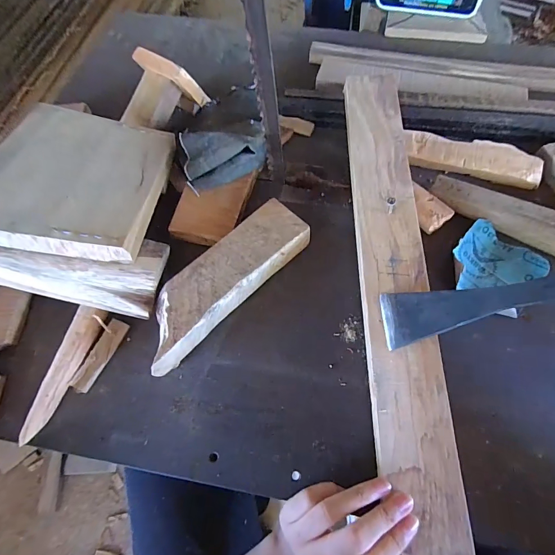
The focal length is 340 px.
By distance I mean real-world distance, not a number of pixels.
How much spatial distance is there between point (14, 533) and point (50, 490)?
0.418 ft

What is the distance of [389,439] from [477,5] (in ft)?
2.097

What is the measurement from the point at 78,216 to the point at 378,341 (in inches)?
10.98

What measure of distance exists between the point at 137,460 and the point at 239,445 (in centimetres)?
8.5

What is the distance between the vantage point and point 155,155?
368mm

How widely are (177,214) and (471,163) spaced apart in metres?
0.337

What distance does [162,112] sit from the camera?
1.386 ft

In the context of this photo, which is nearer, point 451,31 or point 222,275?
point 222,275

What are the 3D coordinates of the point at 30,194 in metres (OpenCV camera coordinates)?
(-0.208, -0.069, 0.303)

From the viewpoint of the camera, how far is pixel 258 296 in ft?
1.124

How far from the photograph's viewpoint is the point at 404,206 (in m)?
0.338

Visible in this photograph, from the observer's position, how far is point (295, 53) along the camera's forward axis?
0.527m

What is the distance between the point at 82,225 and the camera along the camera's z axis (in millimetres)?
298

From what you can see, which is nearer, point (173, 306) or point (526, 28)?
point (173, 306)

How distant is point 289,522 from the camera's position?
248 mm

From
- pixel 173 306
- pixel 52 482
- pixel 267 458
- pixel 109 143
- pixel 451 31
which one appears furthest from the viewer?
pixel 52 482

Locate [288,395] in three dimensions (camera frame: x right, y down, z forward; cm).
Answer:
(1.0, 10.8, 30.2)

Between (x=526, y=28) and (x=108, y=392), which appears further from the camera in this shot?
(x=526, y=28)

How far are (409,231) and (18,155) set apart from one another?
14.58 inches

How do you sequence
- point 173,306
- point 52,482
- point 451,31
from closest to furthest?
point 173,306 → point 451,31 → point 52,482

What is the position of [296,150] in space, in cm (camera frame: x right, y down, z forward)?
(2.5, -16.0, 44.0)

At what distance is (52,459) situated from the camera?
93.4 centimetres

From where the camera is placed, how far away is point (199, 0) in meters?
2.056
